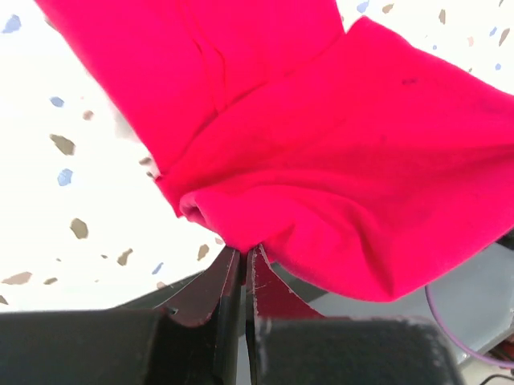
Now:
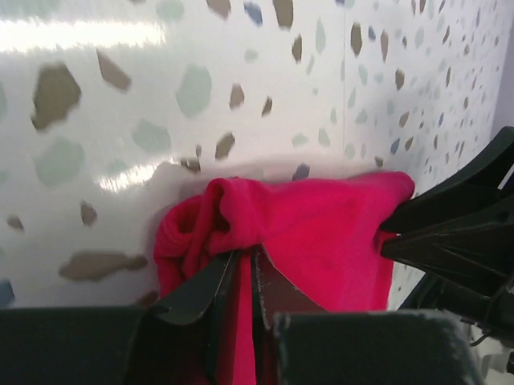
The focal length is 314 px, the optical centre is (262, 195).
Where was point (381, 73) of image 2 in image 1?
out of view
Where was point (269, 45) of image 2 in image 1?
out of view
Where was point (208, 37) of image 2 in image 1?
out of view
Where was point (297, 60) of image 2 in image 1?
out of view
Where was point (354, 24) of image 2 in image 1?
out of view
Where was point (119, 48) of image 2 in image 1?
out of view
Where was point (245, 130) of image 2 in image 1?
out of view
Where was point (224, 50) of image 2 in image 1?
out of view
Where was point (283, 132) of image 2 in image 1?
out of view
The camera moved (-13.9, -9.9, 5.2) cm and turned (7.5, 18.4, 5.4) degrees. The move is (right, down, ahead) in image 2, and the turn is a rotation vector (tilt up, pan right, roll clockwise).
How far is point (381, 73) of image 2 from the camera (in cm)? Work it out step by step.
Match in image 1: out of view, so can't triangulate
Estimated depth ≈ 23.2 cm
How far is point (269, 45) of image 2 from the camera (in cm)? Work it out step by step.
Match in image 1: out of view, so can't triangulate
Estimated depth ≈ 14.9 cm
